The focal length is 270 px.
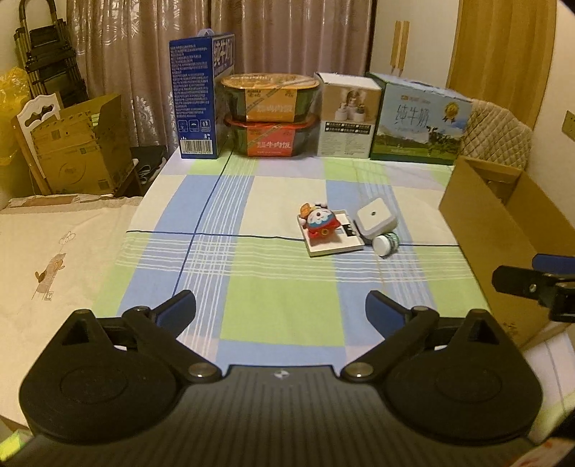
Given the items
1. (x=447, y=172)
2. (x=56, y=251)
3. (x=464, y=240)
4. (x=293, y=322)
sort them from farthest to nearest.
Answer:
(x=56, y=251)
(x=447, y=172)
(x=464, y=240)
(x=293, y=322)

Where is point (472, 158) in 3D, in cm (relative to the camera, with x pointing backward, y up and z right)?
(-40.2, 13.1, 36.4)

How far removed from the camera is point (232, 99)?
490 millimetres

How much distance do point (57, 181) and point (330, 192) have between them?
1.208 meters

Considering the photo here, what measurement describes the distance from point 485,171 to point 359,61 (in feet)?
3.874

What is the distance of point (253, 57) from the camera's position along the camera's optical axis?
4.140 feet

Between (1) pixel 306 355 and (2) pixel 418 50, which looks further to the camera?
(2) pixel 418 50

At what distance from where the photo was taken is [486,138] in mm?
649

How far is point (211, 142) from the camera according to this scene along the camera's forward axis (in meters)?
0.556

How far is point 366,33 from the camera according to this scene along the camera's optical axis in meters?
1.123

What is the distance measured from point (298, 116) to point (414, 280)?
39.2cm

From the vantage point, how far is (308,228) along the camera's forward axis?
0.403m

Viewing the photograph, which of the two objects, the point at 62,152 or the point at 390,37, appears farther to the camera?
the point at 390,37

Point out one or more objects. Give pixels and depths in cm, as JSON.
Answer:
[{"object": "small jar", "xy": [386, 243], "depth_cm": 38.2}, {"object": "flat white box", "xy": [336, 236], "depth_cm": 42.0}, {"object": "red toy", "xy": [321, 224], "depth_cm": 38.6}, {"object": "blue milk box", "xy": [197, 100], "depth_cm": 48.8}, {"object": "white square gadget", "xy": [376, 217], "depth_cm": 40.1}, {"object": "green milk box", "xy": [418, 120], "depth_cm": 54.3}]

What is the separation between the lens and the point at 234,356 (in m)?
0.272

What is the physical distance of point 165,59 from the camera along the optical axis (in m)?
1.223

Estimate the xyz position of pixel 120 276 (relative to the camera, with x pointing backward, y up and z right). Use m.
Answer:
(-0.339, -0.071, -0.237)

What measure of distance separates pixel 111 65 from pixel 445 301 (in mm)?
1907
